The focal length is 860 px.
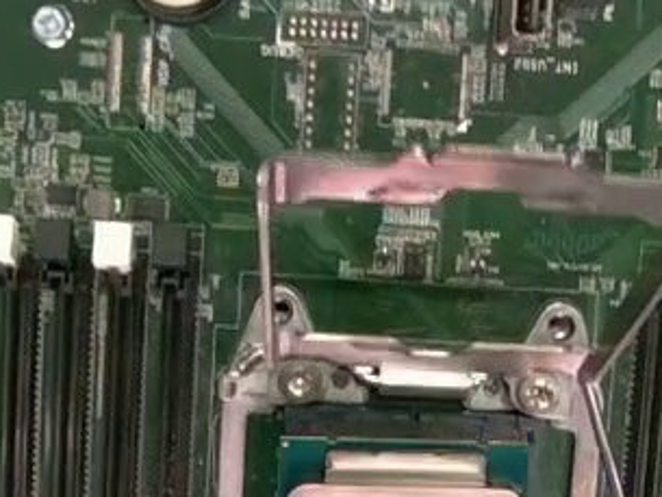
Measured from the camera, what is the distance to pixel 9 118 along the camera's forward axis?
16.7 cm

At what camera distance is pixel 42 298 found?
0.548ft

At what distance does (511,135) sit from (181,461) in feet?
0.300

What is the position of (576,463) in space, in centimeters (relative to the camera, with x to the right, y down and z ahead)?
(4.9, 4.3, 17.2)

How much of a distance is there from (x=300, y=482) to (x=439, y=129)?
2.84 inches

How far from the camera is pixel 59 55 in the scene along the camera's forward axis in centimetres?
16.6

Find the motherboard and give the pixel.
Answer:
[398,92]

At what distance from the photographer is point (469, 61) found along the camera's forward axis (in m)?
0.168

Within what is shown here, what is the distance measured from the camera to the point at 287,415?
162 mm

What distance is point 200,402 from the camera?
170 mm

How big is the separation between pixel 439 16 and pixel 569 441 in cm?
8.8

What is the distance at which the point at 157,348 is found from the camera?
169 millimetres

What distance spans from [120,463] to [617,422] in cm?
9.9

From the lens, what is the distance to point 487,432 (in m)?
0.161

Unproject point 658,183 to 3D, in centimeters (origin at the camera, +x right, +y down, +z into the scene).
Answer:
(6.6, -1.3, 17.1)
